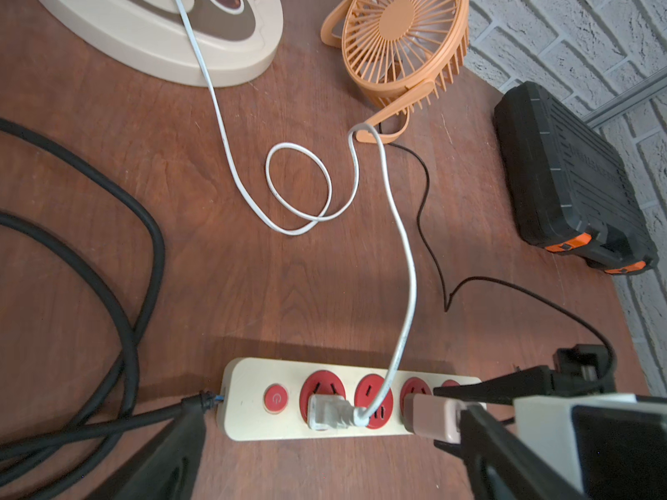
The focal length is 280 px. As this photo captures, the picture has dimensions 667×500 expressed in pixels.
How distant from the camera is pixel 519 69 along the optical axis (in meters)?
0.588

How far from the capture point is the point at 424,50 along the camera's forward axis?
10.56 inches

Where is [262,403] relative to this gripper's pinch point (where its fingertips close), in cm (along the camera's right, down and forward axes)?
(-4.5, 3.7, 7.8)

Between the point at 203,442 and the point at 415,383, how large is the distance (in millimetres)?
186

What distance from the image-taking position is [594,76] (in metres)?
0.601

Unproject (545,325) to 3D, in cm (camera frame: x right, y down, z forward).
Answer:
(31.6, 10.6, 41.3)

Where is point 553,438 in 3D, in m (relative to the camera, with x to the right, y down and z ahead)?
(0.097, 0.078, 0.121)

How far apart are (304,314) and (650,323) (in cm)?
75.9

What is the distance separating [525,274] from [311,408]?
398mm

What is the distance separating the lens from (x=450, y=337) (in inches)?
12.13

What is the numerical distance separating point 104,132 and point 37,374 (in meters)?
0.150

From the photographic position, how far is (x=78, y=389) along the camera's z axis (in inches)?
6.12

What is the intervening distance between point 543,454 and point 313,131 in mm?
290

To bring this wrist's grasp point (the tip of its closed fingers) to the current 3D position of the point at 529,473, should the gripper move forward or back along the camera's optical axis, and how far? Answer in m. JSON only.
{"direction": "back", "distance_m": 0.031}

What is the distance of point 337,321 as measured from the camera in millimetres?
247

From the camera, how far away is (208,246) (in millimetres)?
212

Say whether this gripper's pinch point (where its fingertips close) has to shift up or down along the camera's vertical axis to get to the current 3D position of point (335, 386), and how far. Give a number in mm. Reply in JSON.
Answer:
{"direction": "down", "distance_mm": 39}

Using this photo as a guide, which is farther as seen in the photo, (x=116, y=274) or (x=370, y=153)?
(x=370, y=153)

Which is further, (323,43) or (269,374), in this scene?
(323,43)

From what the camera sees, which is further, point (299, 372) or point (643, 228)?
point (643, 228)

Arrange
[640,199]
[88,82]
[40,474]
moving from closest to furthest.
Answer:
1. [40,474]
2. [88,82]
3. [640,199]

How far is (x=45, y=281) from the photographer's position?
0.162 metres

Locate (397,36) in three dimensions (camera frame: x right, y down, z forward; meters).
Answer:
(0.064, -0.198, 0.282)

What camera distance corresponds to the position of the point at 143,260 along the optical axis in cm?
18.9

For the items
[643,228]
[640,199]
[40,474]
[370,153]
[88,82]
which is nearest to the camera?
[40,474]

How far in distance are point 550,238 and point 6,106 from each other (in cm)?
57.8

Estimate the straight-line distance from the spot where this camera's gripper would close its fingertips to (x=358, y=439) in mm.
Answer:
162
